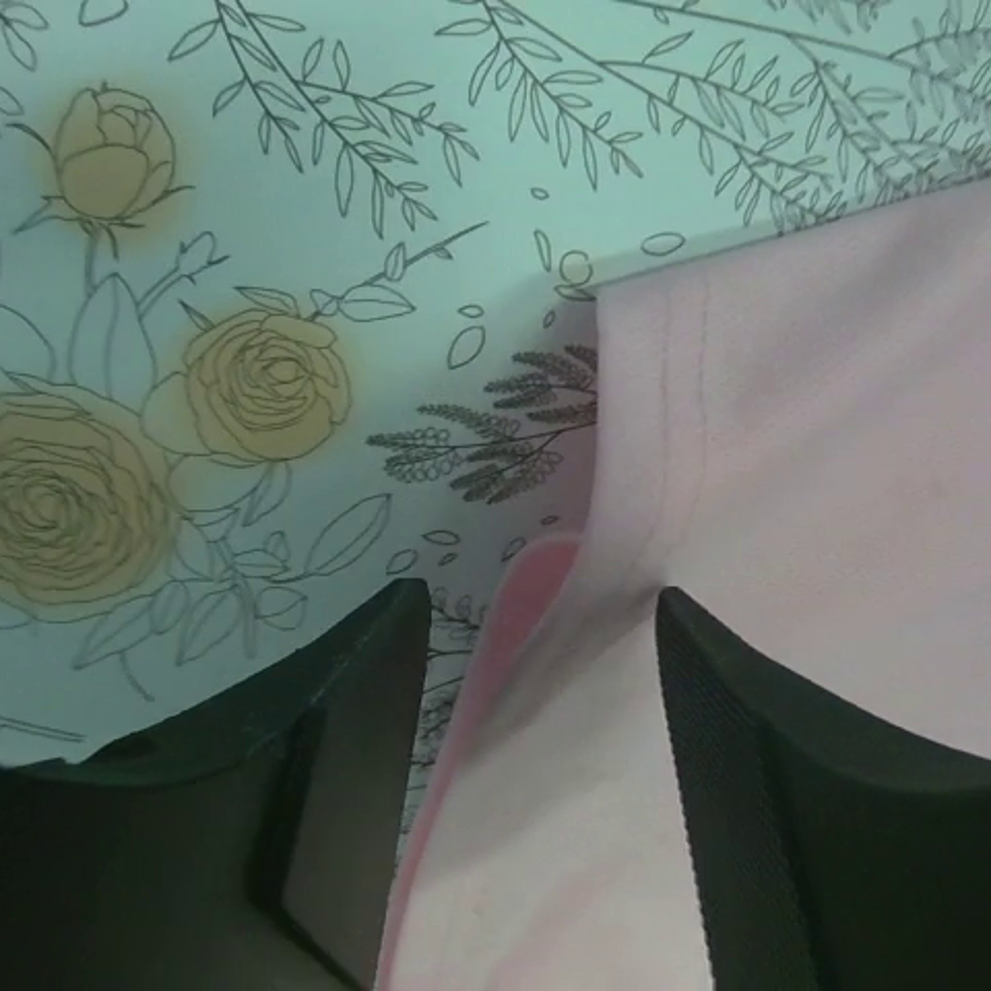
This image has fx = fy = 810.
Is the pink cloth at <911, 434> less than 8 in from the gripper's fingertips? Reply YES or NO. YES
